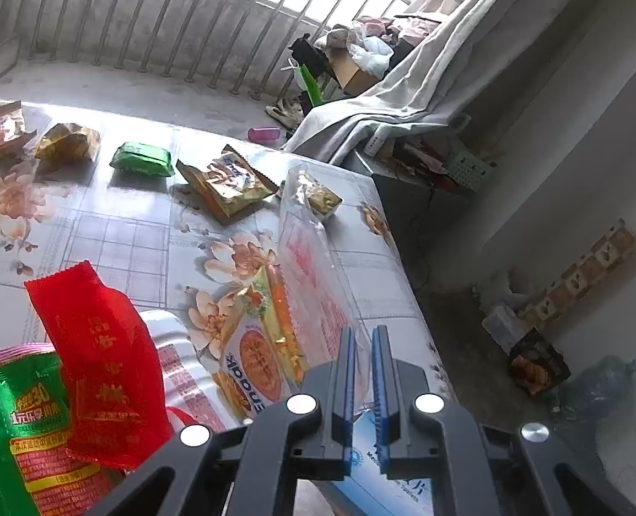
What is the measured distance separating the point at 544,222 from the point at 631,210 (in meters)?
0.520

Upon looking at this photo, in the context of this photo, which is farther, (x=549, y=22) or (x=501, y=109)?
(x=501, y=109)

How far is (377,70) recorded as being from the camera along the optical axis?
1.186m

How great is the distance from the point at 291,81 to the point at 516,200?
4.896 ft

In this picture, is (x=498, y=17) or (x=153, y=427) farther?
(x=498, y=17)

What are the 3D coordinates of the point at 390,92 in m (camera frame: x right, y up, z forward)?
(0.238, 0.574, 1.053)

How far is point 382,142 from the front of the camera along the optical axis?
35.89 inches

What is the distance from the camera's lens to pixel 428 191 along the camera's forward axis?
39.82 inches

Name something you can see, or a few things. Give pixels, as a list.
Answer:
- clear printed plastic bag [314,272]
- orange snack wrapper [258,356]

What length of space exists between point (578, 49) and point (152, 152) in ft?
4.858

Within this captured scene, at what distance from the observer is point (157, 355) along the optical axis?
0.155 meters

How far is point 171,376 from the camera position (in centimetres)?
16.4

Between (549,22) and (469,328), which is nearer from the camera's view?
(549,22)

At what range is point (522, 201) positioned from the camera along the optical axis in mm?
1102

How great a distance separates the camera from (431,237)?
4.230ft

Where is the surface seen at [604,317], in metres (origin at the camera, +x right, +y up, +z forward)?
(1.396, -0.301, 1.210)

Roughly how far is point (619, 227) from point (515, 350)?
741 millimetres

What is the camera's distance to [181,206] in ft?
1.137
